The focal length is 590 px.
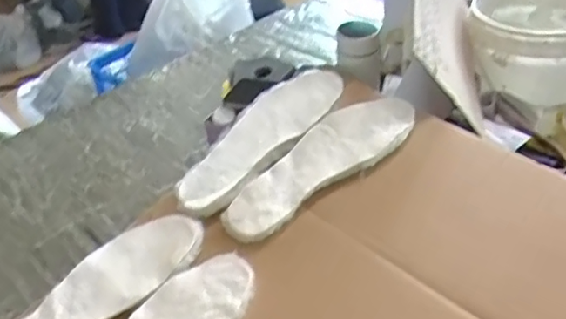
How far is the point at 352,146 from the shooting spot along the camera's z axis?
73.5cm

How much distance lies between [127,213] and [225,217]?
0.269m

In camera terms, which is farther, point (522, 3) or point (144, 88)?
point (144, 88)

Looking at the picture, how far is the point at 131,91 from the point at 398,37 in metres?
0.529

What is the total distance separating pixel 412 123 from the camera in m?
0.744

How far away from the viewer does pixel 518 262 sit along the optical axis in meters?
0.618

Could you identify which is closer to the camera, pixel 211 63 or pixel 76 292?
pixel 76 292

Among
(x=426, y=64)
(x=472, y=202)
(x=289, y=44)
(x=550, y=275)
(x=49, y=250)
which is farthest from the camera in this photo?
(x=289, y=44)

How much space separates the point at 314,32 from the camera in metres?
1.343

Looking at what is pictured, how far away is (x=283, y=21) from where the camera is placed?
1.379 meters

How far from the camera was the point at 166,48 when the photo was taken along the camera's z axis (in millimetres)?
1691

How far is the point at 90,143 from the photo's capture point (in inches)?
40.71

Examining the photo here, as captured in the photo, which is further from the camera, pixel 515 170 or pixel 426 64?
pixel 426 64

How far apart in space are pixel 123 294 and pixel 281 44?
0.802 m

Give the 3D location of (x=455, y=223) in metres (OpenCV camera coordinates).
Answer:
(0.196, 0.072, 0.663)

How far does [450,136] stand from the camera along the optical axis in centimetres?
73.5

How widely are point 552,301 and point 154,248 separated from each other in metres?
0.423

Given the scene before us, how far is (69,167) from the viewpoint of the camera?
98.0cm

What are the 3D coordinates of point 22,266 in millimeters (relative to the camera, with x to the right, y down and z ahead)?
(-360, 147, 809)

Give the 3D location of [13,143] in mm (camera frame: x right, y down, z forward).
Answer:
(-483, -29, 1051)

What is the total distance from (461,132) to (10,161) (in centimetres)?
73.8

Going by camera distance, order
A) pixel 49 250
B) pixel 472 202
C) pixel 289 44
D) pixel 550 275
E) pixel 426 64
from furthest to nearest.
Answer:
1. pixel 289 44
2. pixel 49 250
3. pixel 426 64
4. pixel 472 202
5. pixel 550 275

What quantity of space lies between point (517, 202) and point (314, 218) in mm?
229
